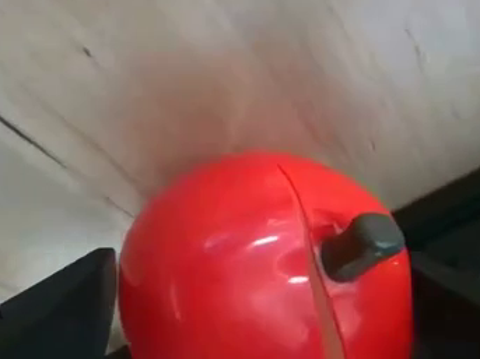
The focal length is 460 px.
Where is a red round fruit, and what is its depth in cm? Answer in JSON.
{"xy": [262, 295], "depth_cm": 7.7}
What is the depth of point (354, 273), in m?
0.074
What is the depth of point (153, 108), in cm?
9.2
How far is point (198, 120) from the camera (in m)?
0.095
